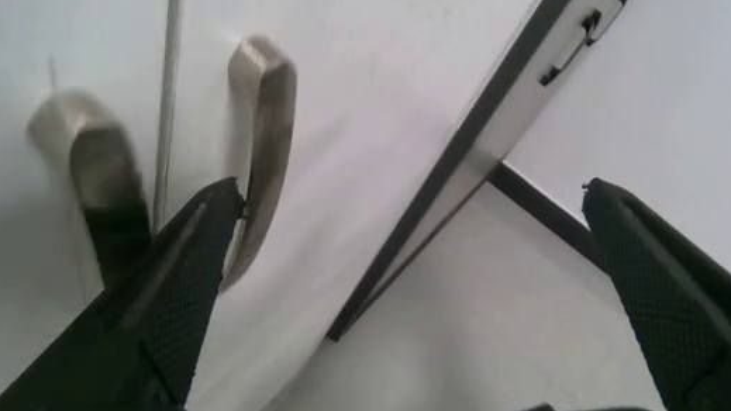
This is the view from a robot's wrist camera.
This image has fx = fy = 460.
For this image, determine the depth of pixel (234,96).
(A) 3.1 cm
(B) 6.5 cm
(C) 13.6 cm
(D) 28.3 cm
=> C
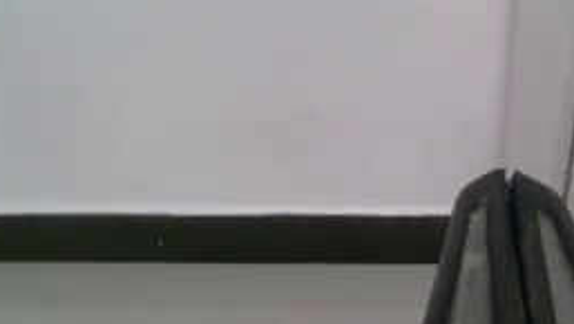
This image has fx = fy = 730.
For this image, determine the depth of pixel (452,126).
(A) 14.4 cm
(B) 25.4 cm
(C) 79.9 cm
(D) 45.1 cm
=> C
